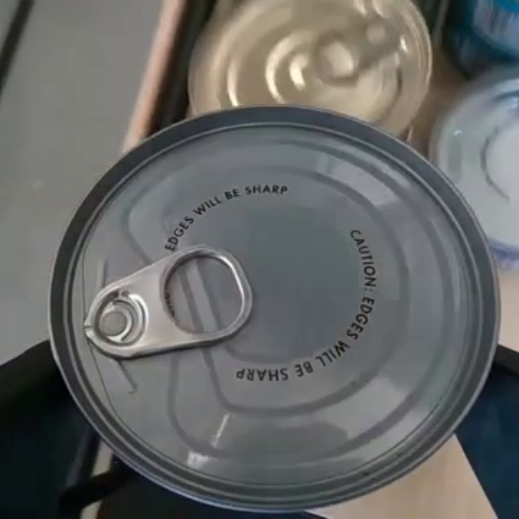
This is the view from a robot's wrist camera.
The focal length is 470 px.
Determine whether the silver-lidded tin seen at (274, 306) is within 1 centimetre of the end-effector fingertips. no
